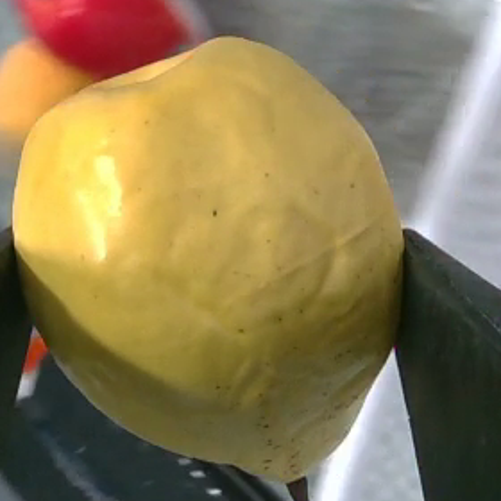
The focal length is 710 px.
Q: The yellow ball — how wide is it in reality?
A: 2.6 inches
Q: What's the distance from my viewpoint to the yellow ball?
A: 4.3 inches
